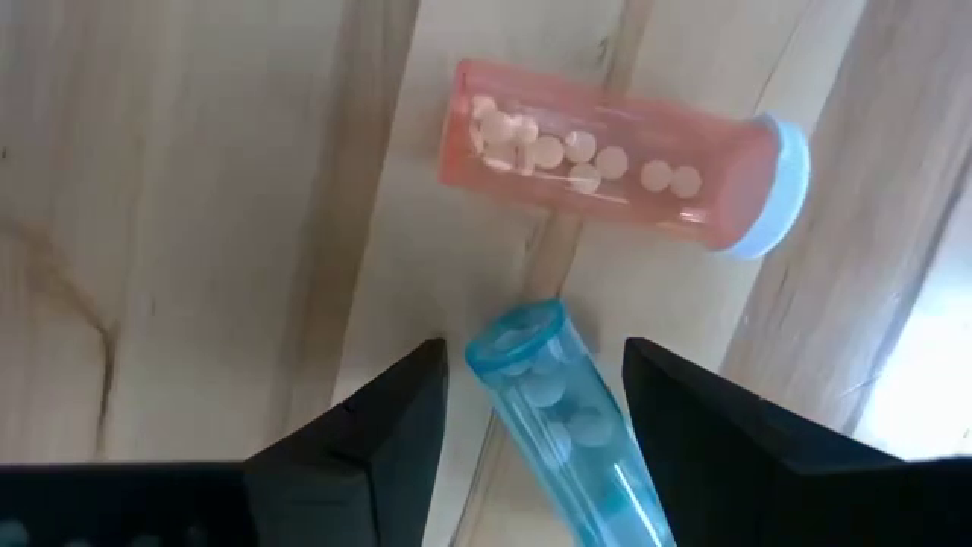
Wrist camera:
To sit at the horizontal centre of the frame, the white cap at (775,222) should move left.
The pink bottle at (558,145) is the target; the vertical direction the small blue translucent bottle at (527,356) needs to travel in the image is up.
Which way the small blue translucent bottle at (527,356) moves to reach the white cap at (775,222), left or right in the image: right.
Compared with the white cap at (775,222), the pink bottle at (558,145) sits to the left in the photo.
